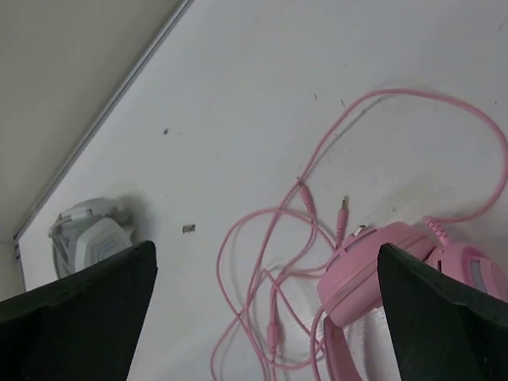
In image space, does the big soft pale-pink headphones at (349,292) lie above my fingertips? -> nope
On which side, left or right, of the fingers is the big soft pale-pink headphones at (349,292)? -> right
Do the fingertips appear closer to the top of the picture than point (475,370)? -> yep
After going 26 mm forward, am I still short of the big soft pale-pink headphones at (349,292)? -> yep
